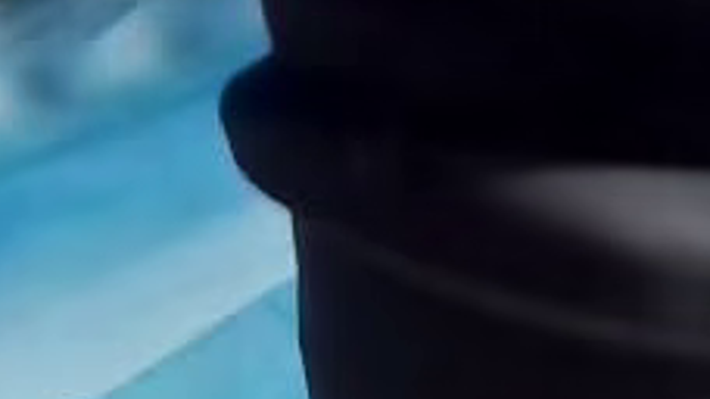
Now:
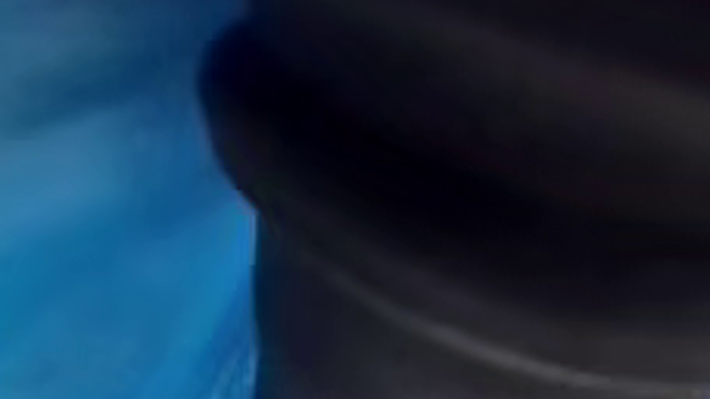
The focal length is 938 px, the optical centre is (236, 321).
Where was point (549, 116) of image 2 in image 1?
on the gripper
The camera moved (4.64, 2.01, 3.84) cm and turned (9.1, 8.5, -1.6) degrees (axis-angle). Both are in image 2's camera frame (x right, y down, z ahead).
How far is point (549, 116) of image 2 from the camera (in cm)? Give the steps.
Same point in image 1: it moves with the camera, so can't triangulate
Depth ~ 10.1 cm
